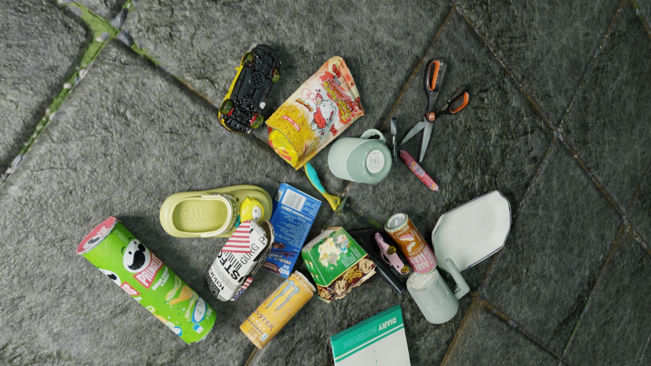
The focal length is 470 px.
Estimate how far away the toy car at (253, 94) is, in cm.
78.0
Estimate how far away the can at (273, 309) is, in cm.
85.7
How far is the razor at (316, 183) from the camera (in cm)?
88.8
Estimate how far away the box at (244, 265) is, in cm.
77.7
